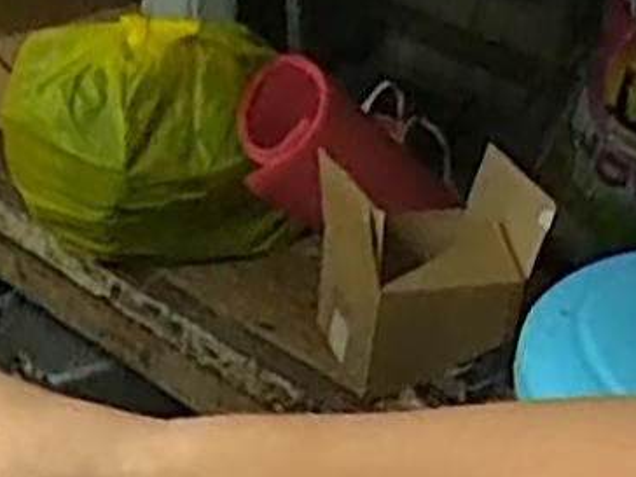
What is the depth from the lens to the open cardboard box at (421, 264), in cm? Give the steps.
Opposite edges: (338, 164), (338, 384)
True span across the view ≈ 17.9 cm
Apparent span = 384 - 164 = 220 px
Focal length ≈ 1250 px
Depth = focal length × true span / apparent span = 1250 × 17.9 / 220 = 101.7 cm
